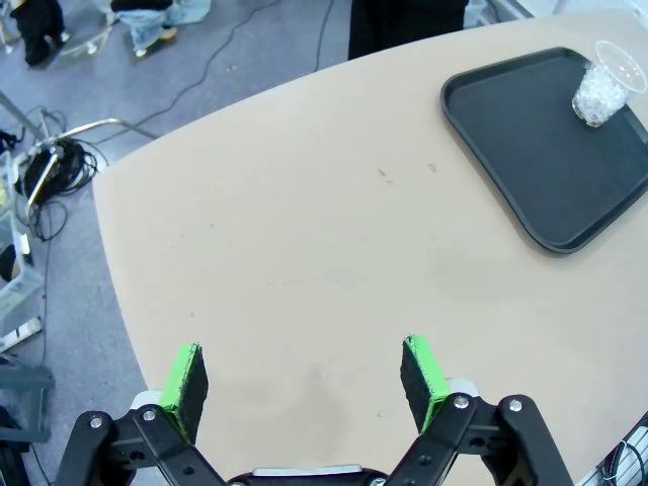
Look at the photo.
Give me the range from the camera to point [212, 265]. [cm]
Around 37.6 centimeters.
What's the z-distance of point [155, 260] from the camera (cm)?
Around 38.1 centimeters.
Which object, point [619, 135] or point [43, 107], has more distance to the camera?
Point [43, 107].
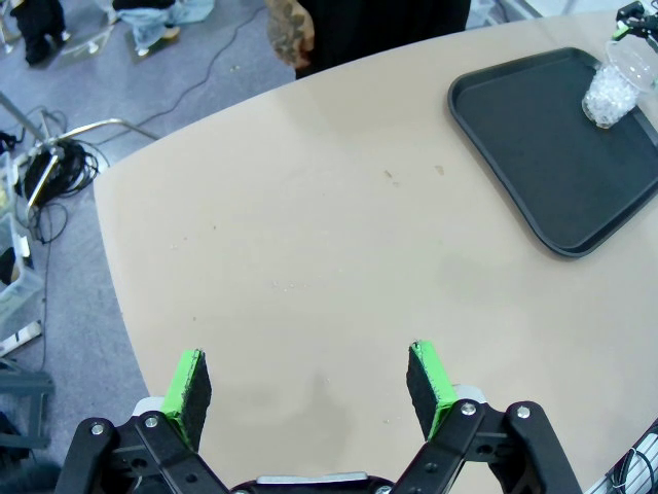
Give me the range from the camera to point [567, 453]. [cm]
Around 29.3 centimeters.
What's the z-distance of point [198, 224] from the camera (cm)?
Around 39.0 centimeters.
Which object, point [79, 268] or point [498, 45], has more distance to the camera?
Point [79, 268].
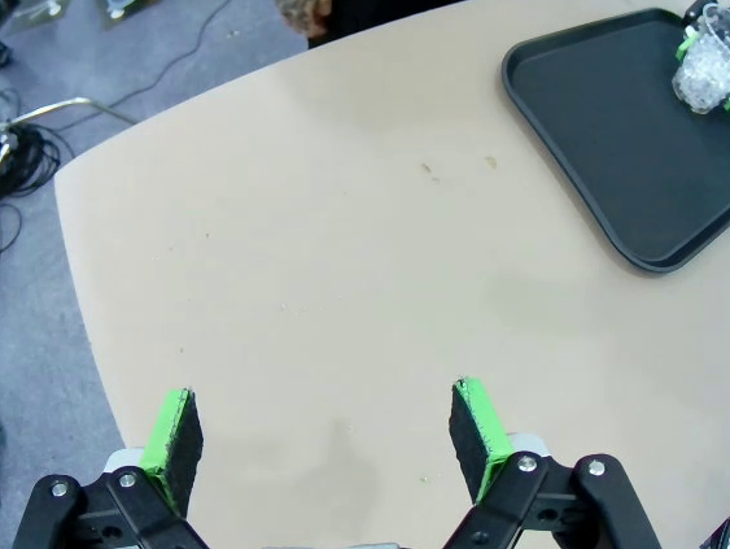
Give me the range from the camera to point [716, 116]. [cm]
Around 41.5 centimeters.
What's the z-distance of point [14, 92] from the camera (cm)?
Around 150.5 centimeters.
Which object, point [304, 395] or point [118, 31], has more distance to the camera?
Point [118, 31].
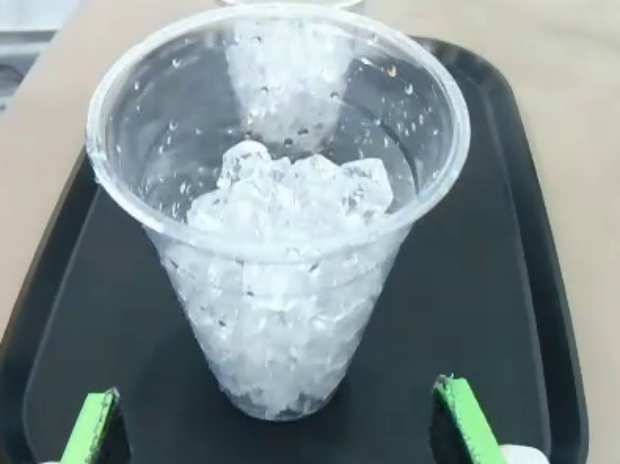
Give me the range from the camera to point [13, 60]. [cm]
Around 178.5 centimeters.
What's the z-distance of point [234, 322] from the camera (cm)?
Around 15.4 centimeters.
